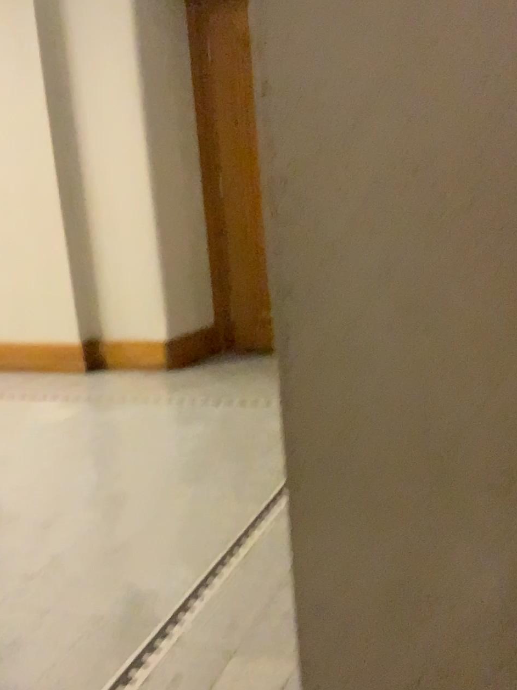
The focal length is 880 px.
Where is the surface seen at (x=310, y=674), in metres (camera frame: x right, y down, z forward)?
(0.10, 0.65, 1.71)

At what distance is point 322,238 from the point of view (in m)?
1.52

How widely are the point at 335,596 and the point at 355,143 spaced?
2.74 ft

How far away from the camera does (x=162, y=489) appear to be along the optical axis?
4.03 meters

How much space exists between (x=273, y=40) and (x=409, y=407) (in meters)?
0.66

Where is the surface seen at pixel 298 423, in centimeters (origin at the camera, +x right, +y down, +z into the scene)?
(7, 14, 160)

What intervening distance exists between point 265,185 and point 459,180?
33 centimetres

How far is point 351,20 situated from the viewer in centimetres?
142

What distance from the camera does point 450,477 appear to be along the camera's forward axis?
60.1 inches

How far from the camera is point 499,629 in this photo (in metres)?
1.55

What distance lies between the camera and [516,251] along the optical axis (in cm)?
141

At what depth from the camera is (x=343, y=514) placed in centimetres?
161

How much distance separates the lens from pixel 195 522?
3615 mm

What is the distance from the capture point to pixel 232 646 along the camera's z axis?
264cm

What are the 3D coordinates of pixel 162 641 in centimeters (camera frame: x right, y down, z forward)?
(-30, 92, 269)
